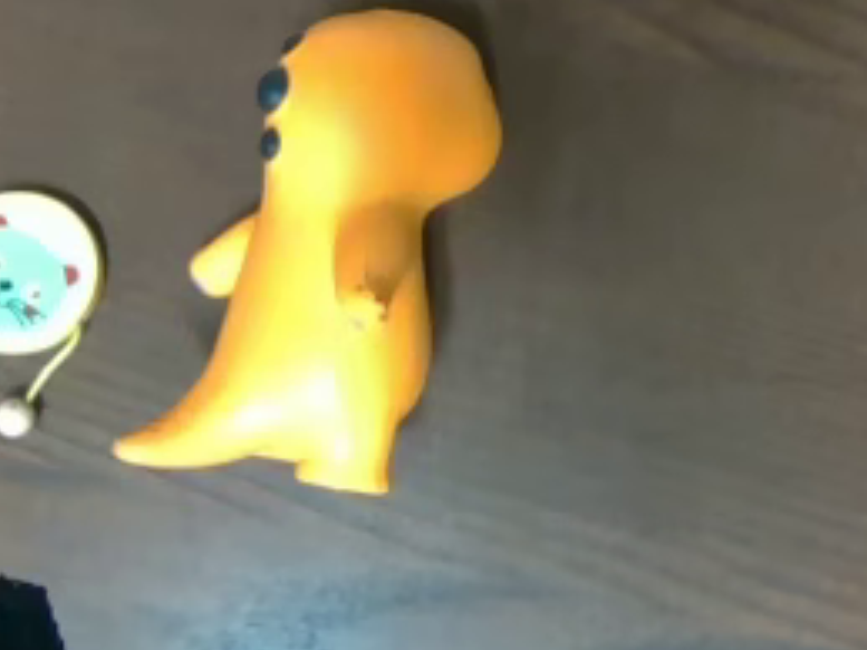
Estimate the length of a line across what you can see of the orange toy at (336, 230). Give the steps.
Physical span ~ 13.0 cm
Edges: (255, 454), (416, 14)
Span in the image = sqrt((416 - 255)**2 + (454 - 14)**2) = 469 px
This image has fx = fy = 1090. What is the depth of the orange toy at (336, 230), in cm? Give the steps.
Depth = focal length * physical span / span in the image = 1090 * 13.0 / 469 = 30.2 cm
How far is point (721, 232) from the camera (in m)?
0.36
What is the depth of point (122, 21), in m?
0.35
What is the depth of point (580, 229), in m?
0.36
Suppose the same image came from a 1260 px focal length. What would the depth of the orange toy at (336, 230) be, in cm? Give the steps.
Depth = focal length * physical span / span in the image = 1260 * 13.0 / 469 = 34.9 cm
